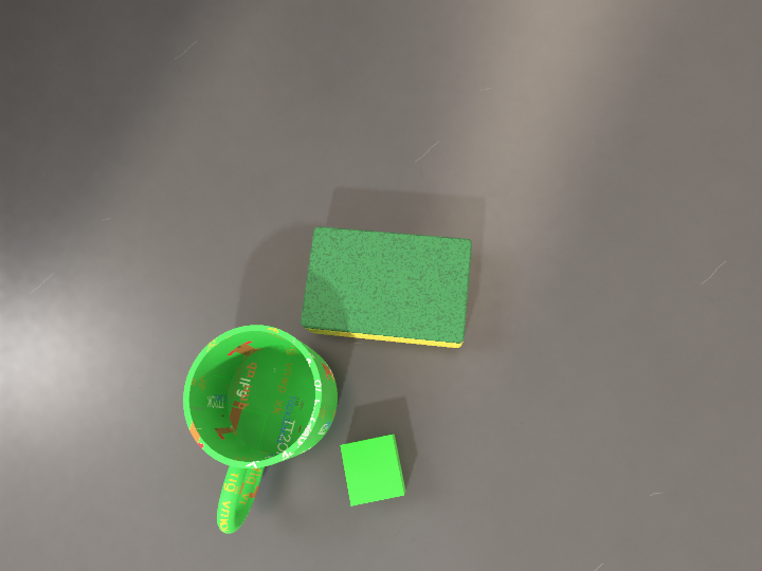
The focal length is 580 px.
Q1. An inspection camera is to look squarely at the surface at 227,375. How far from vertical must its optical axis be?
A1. 87°

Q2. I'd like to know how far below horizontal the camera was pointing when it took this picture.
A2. 76°

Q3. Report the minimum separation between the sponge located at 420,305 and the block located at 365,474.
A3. 5.7 cm

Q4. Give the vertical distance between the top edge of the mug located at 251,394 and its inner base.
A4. 5.7 cm

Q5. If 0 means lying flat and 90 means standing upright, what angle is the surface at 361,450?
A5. 0°

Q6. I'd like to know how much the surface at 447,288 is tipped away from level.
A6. 0°

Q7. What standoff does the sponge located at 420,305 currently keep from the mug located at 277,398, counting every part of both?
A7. 0.9 cm

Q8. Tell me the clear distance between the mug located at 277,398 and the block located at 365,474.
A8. 1.3 cm

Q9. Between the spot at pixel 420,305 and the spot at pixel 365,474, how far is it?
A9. 10.4 cm

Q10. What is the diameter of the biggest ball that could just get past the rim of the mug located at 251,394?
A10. 7.0 cm

